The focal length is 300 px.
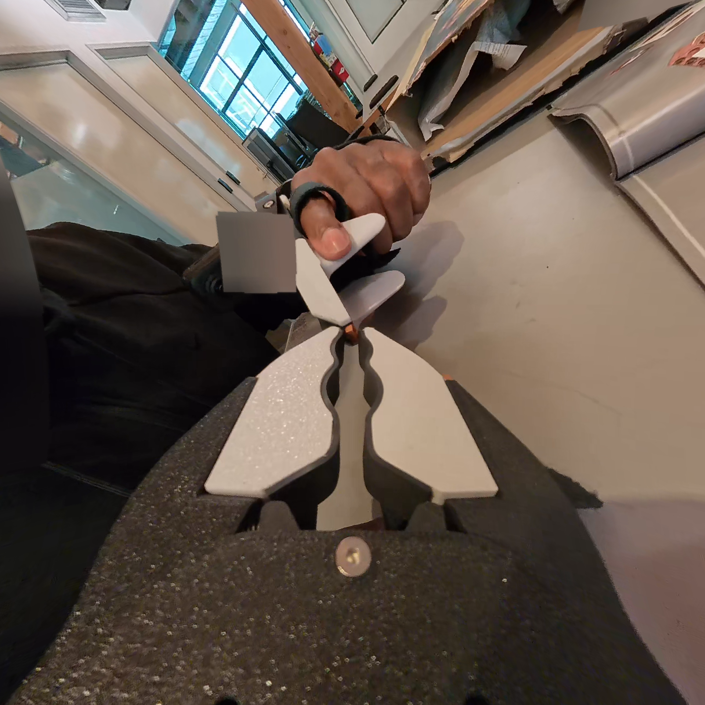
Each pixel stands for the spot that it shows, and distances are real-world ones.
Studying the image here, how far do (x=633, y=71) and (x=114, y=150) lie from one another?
3.295 m

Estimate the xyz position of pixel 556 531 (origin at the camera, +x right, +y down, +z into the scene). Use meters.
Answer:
(0.040, 0.035, 0.057)

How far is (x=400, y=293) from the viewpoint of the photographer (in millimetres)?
274

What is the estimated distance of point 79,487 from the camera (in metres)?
0.178

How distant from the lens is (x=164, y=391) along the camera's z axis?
24.0 cm

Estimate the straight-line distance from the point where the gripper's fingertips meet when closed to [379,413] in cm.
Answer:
6.7

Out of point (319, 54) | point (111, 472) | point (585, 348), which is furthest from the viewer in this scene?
point (319, 54)

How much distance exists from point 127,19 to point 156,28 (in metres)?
0.267

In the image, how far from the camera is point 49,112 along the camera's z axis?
2.052m

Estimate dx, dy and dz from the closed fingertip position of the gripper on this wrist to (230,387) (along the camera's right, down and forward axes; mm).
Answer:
(-117, 43, 141)

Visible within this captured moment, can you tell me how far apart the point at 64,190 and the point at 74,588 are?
9.717 ft

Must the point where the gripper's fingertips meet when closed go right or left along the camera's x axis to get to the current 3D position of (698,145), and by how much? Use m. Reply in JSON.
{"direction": "right", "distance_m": 0.168}

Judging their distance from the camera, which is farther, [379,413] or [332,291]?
[332,291]

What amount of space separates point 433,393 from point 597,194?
0.187 metres

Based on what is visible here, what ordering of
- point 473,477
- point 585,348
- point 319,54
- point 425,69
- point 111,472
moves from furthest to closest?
1. point 319,54
2. point 425,69
3. point 111,472
4. point 585,348
5. point 473,477

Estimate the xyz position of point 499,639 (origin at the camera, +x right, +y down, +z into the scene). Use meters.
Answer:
(0.021, 0.040, 0.041)

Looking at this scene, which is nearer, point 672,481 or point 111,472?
point 672,481

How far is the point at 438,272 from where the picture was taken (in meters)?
0.249

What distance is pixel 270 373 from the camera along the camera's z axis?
0.097 m

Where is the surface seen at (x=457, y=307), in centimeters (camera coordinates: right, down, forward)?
(7.5, -3.2, 21.1)

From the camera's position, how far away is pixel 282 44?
2.184 metres

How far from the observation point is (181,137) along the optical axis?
283.8 cm

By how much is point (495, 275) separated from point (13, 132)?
315.6 centimetres

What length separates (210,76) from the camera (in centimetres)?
422.3

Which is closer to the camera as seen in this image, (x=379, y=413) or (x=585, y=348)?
(x=379, y=413)

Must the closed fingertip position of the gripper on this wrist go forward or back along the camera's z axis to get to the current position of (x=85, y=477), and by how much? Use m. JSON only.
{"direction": "forward", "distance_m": 0.039}
